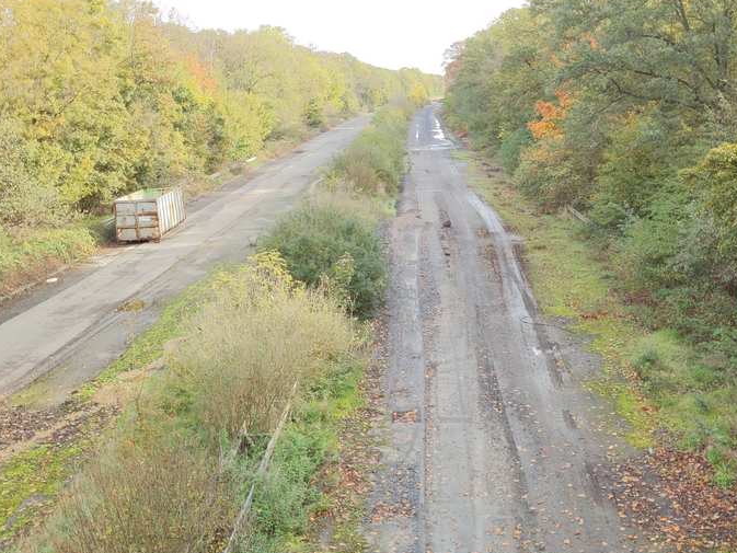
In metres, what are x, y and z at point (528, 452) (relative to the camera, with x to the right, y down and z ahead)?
(2.57, 2.83, 11.60)

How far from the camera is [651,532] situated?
9301 millimetres

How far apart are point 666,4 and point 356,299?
465 inches

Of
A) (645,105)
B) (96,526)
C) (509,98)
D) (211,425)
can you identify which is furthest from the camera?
(509,98)

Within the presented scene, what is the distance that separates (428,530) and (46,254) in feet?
65.0

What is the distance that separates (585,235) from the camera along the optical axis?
25.9 metres

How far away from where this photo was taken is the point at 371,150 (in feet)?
124

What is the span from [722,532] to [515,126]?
130 ft

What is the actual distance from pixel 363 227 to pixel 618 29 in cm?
934

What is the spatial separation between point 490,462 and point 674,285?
29.5ft

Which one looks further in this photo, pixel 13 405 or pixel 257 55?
pixel 257 55

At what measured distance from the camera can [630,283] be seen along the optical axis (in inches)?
748

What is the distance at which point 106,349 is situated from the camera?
1728cm

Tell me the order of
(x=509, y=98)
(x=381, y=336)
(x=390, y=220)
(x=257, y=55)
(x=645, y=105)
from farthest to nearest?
1. (x=257, y=55)
2. (x=509, y=98)
3. (x=390, y=220)
4. (x=645, y=105)
5. (x=381, y=336)

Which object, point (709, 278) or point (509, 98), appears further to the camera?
point (509, 98)

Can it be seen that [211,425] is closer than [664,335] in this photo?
Yes

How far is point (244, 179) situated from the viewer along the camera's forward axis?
150 feet

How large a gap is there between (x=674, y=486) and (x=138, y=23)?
31.5 m

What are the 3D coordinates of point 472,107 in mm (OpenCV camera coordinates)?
(9604, -15558, 67324)

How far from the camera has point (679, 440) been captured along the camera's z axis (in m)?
11.6

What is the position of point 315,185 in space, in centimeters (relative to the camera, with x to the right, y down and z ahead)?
(-267, -462, 3720)

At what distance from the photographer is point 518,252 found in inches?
978

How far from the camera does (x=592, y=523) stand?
9.57m
